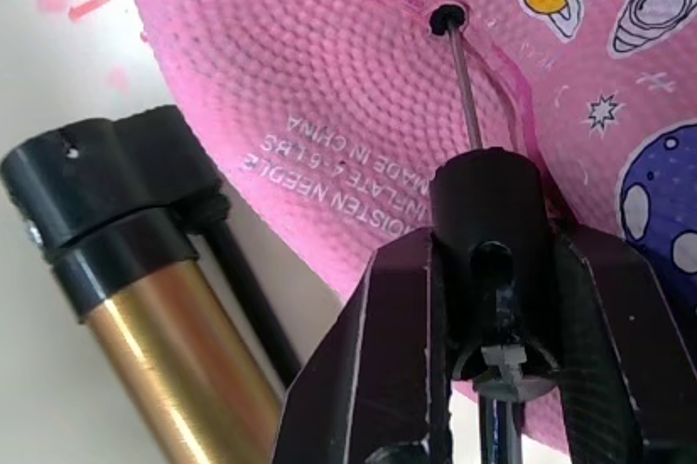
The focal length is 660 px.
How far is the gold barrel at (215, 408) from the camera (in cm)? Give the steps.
Physical span ≈ 3.0 cm
Edges: (161, 441), (265, 379)
Span in pixels = sqrt((265 - 161)^2 + (441 - 379)^2) = 121 px
Distance = focal length * physical span / span in pixels = 660 * 3.0 / 121 = 16.4 cm
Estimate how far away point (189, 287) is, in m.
0.174
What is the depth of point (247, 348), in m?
0.181
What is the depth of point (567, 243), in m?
0.085
